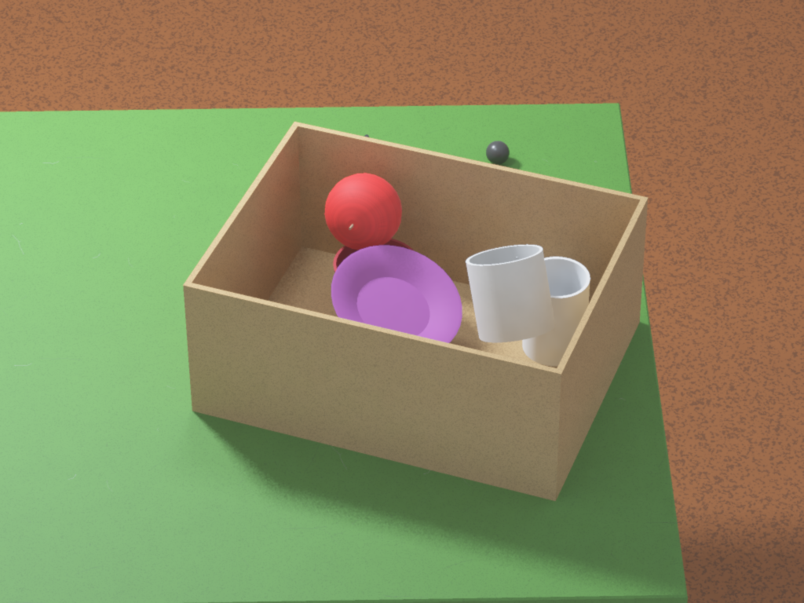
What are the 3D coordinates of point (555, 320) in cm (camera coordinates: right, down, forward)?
(16.1, 2.0, 286.1)

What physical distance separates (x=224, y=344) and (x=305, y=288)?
247 millimetres

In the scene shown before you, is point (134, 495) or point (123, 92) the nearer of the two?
point (134, 495)

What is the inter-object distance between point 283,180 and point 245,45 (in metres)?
1.563

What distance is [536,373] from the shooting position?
8.688 feet

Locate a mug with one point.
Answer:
(510, 294)

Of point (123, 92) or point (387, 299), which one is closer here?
point (387, 299)

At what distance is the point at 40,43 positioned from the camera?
4487 mm

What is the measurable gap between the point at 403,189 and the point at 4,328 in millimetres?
459

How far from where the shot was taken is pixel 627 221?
2.875 meters

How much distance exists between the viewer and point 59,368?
114.42 inches

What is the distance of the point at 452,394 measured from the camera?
8.876 ft

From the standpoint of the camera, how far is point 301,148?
2.974m

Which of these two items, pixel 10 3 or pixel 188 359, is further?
pixel 10 3

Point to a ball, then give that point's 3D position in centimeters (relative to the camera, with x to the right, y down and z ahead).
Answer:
[497,152], at (11.1, -17.3, 316.5)

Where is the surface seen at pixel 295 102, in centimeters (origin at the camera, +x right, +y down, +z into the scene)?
(-17.0, -31.9, 435.5)

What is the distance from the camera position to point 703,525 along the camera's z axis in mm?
3604

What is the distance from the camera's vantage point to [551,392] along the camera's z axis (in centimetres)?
265.6

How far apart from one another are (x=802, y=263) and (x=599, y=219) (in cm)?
120.7
